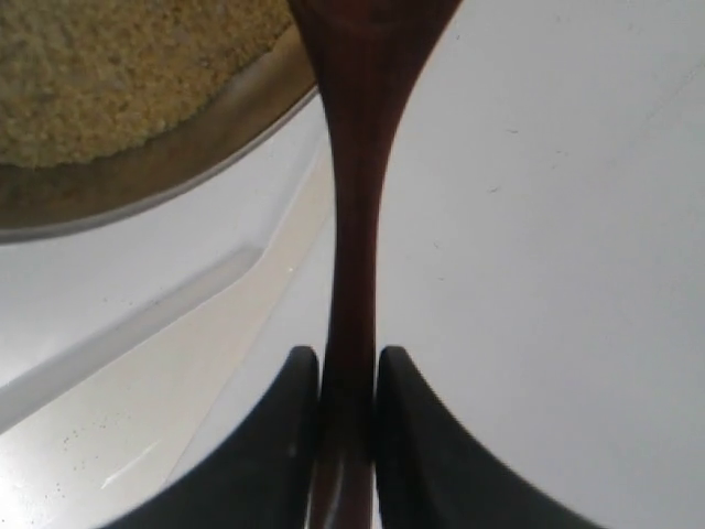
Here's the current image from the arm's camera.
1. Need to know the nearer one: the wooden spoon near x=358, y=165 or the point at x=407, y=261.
wooden spoon near x=358, y=165
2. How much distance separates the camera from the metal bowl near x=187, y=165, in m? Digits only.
0.121
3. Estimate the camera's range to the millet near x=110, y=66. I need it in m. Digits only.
0.103
